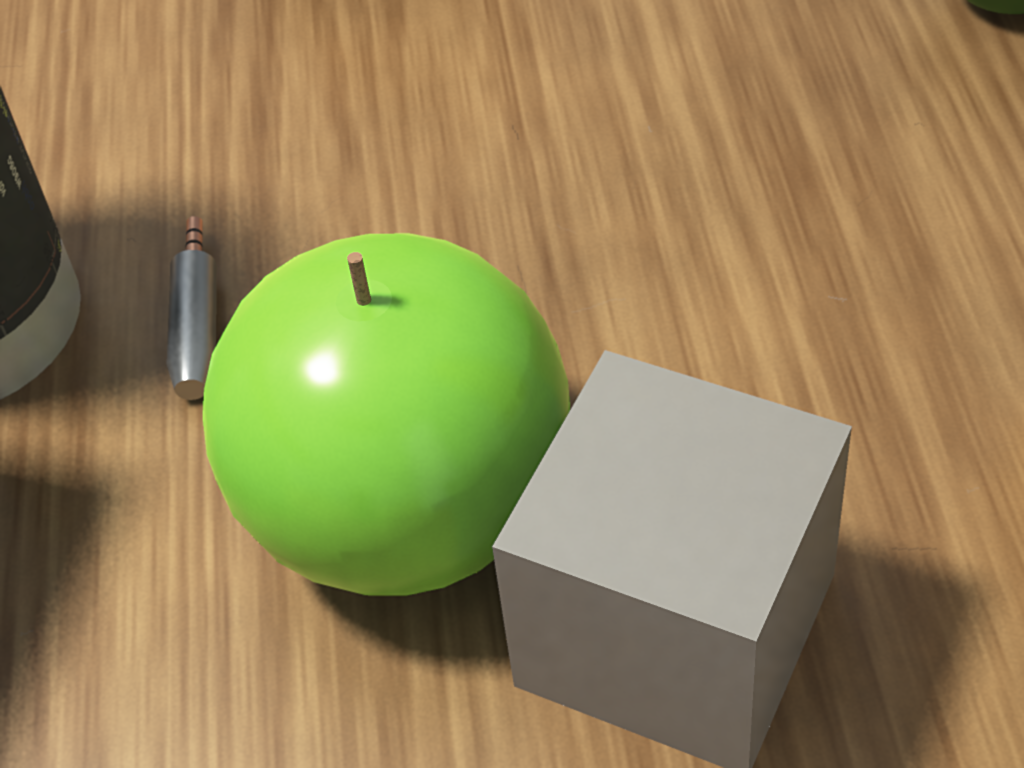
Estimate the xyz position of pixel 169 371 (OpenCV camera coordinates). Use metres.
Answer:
(-0.069, -0.003, 0.347)

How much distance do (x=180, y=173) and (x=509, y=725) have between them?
16.3cm

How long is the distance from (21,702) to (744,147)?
0.194 m

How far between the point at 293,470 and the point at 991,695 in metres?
0.125

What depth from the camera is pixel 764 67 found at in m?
0.402

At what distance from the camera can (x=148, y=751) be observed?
0.983 feet

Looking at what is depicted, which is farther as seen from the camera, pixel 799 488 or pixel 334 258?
pixel 334 258

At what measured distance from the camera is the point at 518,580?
273 mm

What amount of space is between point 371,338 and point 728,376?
3.67 inches

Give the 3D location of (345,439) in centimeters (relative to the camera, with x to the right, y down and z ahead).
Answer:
(-2.7, 0.9, 27.4)

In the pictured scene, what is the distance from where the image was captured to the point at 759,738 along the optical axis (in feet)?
0.940

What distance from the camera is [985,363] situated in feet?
1.116

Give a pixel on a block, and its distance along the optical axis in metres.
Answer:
(672,557), 0.265 metres

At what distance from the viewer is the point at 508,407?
0.281 m

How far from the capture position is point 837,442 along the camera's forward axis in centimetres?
27.6

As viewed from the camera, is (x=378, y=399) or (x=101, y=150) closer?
(x=378, y=399)

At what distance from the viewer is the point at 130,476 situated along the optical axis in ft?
1.112
